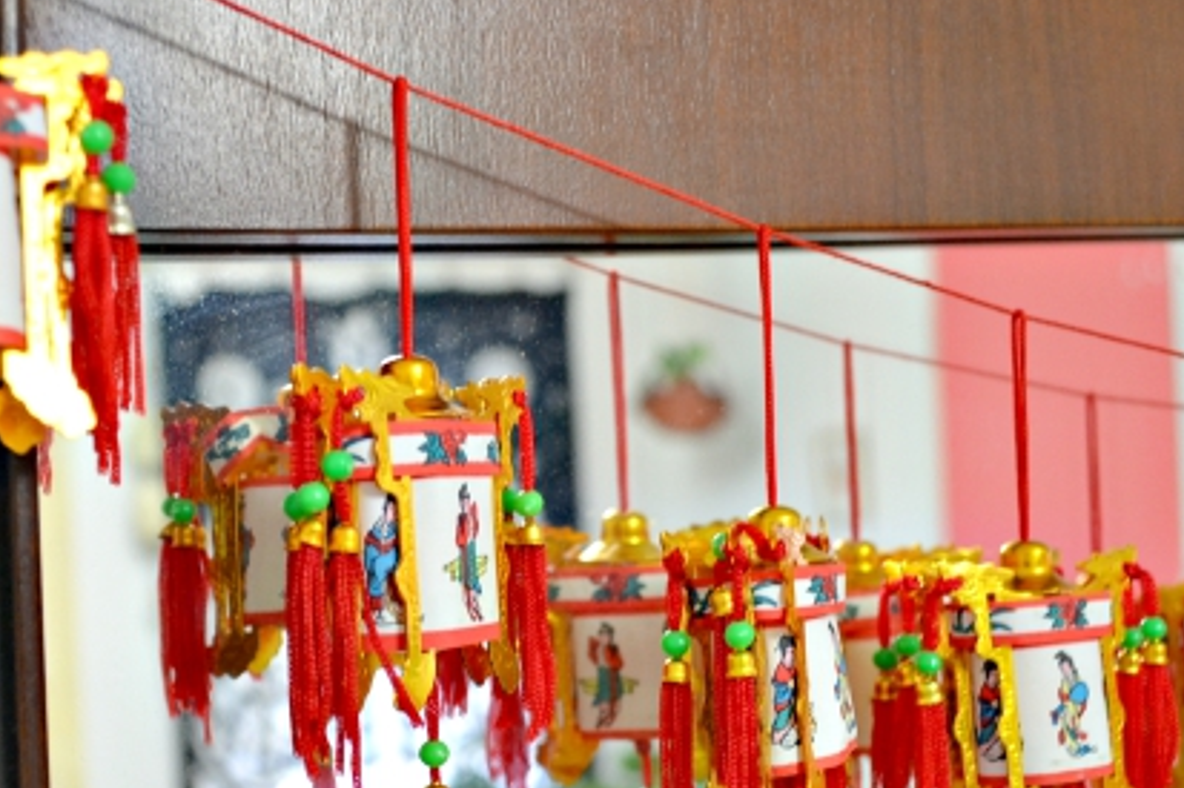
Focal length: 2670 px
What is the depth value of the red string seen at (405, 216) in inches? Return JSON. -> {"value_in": 22.8}
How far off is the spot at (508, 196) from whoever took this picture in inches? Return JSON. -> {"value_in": 24.3}
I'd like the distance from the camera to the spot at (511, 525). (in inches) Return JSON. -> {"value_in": 22.4}
